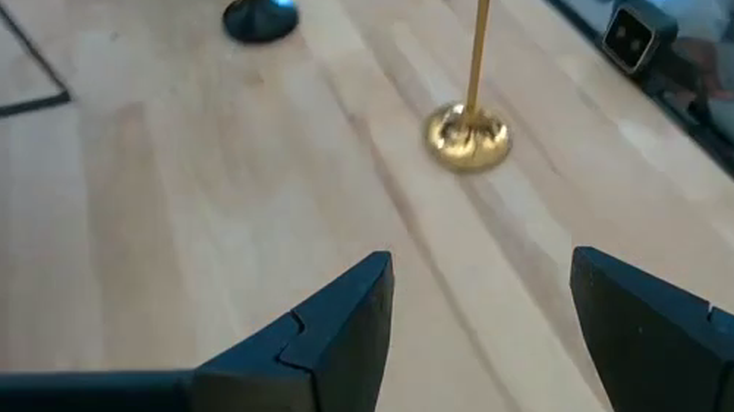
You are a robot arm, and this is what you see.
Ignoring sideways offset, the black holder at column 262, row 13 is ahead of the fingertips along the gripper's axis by 35.8 cm.
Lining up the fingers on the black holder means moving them 16.7 cm left and 5.3 cm up.
